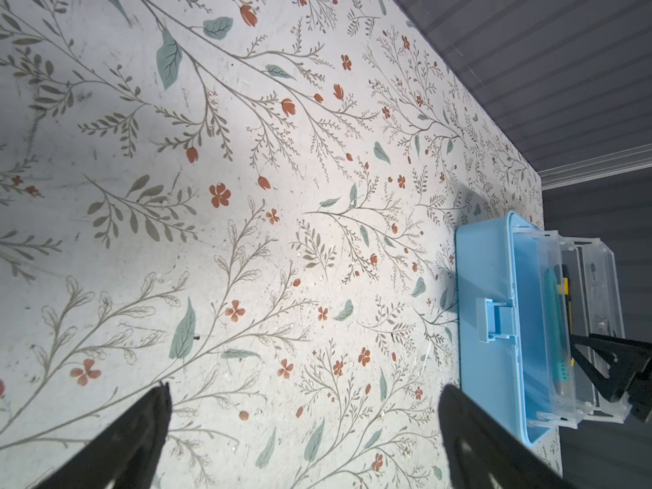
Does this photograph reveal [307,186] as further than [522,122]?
No

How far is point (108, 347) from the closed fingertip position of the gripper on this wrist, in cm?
12.4

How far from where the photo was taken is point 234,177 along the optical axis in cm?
20.4

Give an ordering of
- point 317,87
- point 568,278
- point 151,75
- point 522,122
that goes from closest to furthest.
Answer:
point 151,75, point 317,87, point 568,278, point 522,122

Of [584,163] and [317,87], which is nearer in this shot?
[317,87]

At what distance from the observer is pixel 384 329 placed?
0.996 feet

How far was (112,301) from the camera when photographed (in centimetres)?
14.7

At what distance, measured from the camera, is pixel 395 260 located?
1.079ft

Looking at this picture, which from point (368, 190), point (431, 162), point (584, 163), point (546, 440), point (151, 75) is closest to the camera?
point (151, 75)

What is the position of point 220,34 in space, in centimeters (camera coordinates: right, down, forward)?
(-8.3, -15.3, 20.8)

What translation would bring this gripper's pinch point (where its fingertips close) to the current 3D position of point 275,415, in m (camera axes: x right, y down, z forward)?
(-0.030, 0.071, 0.114)

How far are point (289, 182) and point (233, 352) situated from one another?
0.136 metres

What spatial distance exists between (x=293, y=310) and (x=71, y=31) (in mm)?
220

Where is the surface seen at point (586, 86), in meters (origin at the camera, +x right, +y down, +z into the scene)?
(0.478, -0.274, 0.553)

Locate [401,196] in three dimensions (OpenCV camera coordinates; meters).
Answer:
(0.092, -0.055, 0.350)

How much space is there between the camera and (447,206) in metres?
0.425

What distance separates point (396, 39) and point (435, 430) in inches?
18.55

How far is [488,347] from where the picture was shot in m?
0.370

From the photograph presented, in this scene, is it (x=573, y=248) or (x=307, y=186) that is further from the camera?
(x=573, y=248)

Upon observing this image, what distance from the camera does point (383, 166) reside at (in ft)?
1.090

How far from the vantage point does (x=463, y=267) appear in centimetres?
41.1

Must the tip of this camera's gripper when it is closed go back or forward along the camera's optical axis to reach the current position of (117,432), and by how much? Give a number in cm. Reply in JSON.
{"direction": "back", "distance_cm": 2.6}

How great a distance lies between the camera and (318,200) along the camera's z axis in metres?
0.259

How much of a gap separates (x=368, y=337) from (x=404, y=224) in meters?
0.138

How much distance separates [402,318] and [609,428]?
0.682 m

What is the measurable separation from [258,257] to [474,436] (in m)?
0.167

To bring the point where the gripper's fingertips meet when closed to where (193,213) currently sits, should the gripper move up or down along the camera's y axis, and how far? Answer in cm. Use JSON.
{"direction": "up", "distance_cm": 7.1}
